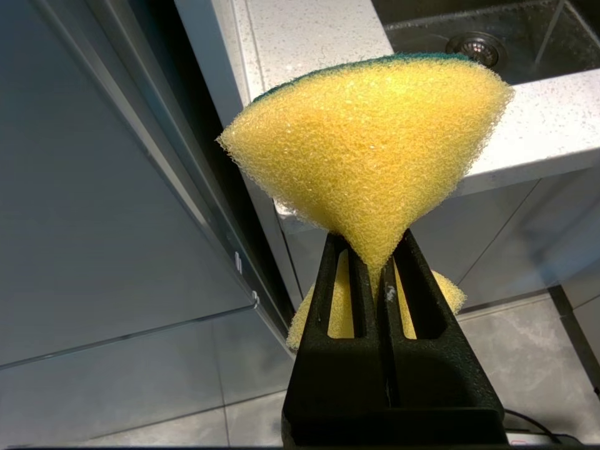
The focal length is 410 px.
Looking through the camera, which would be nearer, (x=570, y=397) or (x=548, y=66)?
(x=548, y=66)

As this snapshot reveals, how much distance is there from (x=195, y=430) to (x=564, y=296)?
1.030 metres

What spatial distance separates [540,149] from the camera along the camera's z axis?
0.380 metres

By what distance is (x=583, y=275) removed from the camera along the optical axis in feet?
2.894

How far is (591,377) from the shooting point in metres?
0.962

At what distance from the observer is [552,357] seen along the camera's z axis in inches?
39.48

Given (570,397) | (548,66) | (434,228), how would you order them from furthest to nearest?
(570,397), (548,66), (434,228)

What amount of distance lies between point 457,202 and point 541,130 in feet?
0.375

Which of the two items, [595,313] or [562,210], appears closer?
[562,210]

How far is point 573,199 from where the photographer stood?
0.505m

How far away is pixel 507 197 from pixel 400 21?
50.3cm

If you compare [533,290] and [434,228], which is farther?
[533,290]

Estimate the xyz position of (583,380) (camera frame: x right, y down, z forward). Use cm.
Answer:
(73.1, 40.1, 96.6)

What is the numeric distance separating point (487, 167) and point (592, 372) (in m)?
0.923

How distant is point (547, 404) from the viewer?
0.956 m

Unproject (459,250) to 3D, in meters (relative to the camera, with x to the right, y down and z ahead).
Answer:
(0.246, 0.039, 0.601)

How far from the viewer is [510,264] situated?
71.2 cm

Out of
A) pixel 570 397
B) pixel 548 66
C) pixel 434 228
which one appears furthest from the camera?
pixel 570 397

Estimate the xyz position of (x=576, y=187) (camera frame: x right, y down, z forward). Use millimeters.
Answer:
(345, -47, 472)

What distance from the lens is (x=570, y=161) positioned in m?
0.388

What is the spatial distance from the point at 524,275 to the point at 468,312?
1.024 feet

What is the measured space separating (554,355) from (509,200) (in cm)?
76.6

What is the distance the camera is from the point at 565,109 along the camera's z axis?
400mm
